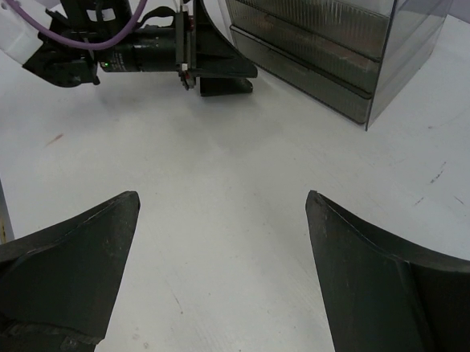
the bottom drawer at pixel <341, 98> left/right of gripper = right
